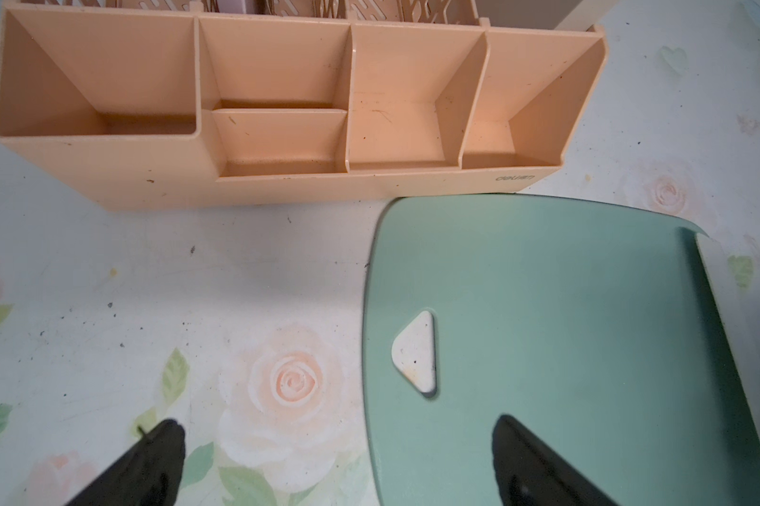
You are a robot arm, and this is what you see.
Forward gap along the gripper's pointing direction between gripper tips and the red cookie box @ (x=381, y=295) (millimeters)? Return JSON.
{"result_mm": null}
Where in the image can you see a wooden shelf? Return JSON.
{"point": null}
